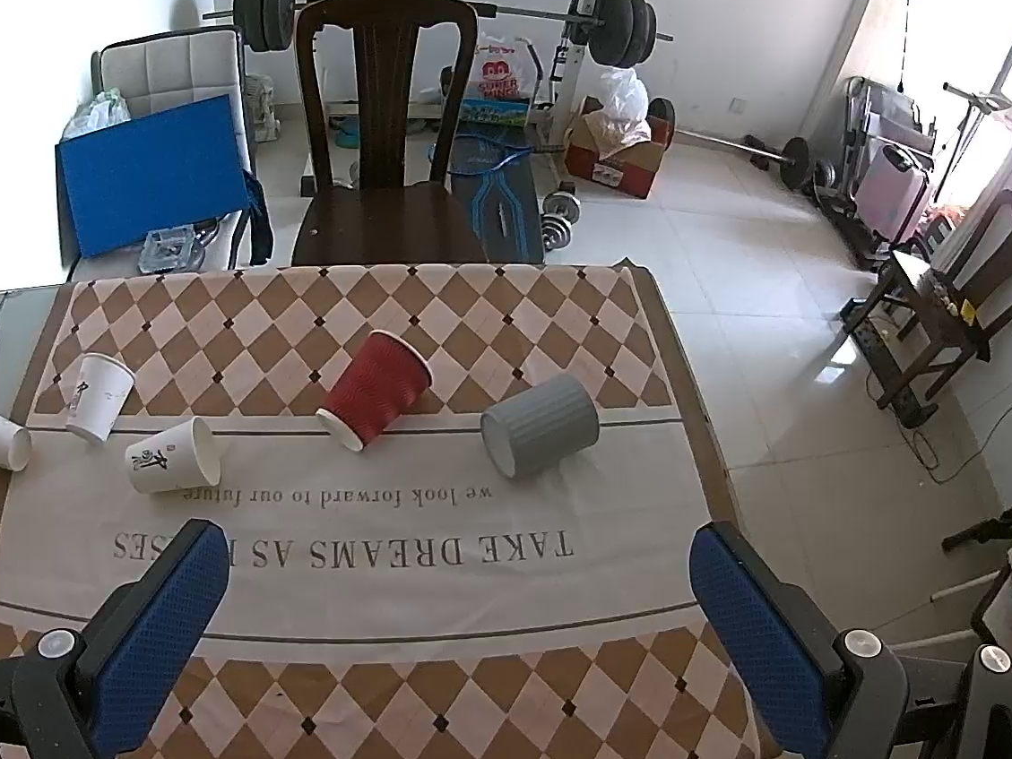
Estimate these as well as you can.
Query: Quick one: tapping the grey ribbed cup located at (539, 426) to move it nearer the red cup located at (375, 390). left or right side, as seen in the image?
Result: right
Query: Is it true or false that the red cup located at (375, 390) lies on the side of the grey ribbed cup located at (539, 426) opposite the left?
Result: false
